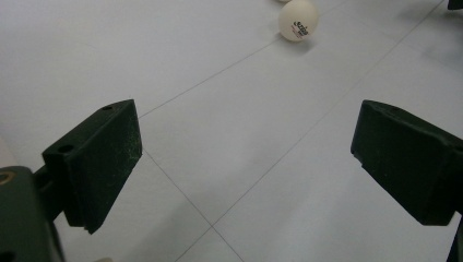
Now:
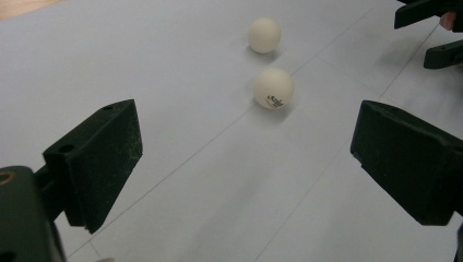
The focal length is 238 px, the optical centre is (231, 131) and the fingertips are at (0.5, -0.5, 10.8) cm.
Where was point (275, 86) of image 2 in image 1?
[301, 12]
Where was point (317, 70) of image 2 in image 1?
[337, 19]
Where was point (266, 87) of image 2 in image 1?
[293, 15]
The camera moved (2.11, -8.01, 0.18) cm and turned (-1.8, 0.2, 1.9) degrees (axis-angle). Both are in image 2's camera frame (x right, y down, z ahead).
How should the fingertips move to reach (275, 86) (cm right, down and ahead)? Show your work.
Same point in image 1: (301, 12)
Lens distortion: small
With the camera's turn undone = (301, 12) rotated by (1.8, -0.2, -1.9) degrees = (297, 0)
Disparity in y = 0 - 86 = -86 px
Pixels from centre = 0 - 131 = -131 px
Depth = (focal length × move down - pixels from centre × move ahead) / disparity = (238 × (-8.01) - (-131) × 0.18) / (-86) = (-1906.38 - (-23.58)) / (-86) = -1882.8 / (-86) = 21.9 cm
Right of the camera = (x - centre x) × depth / focal length = (275 - 231) × 21.9 / 238 = 4.0 cm
Down from the camera = (y - centre y) × depth / focal length = (86 - 131) × 21.9 / 238 = -4.1 cm
Offset = (right, down, depth) - fingertips = (4.0, -4.1, 21.9) - (0.5, -0.5, 10.8) = (3.5, -3.6, 11.1) cm
Would closing now pinch that exact spot? no
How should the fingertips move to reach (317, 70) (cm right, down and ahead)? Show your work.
Same point in image 1: (337, 19)
Lens distortion: small
With the camera's turn undone = (337, 19) rotated by (1.8, -0.2, -1.9) degrees = (334, 6)
Disparity in y = 6 - 70 = -64 px
Pixels from centre = 6 - 131 = -125 px
Depth = (focal length × move down - pixels from centre × move ahead) / disparity = (238 × (-8.01) - (-125) × 0.18) / (-64) = (-1906.38 - (-22.5)) / (-64) = -1883.88 / (-64) = 29.4 cm
Right of the camera = (x - centre x) × depth / focal length = (317 - 231) × 29.4 / 238 = 10.6 cm
Down from the camera = (y - centre y) × depth / focal length = (70 - 131) × 29.4 / 238 = -7.5 cm
Offset = (right, down, depth) - fingertips = (10.6, -7.5, 29.4) - (0.5, -0.5, 10.8) = (10.1, -7.0, 18.6) cm
Would closing now pinch that exact spot? no
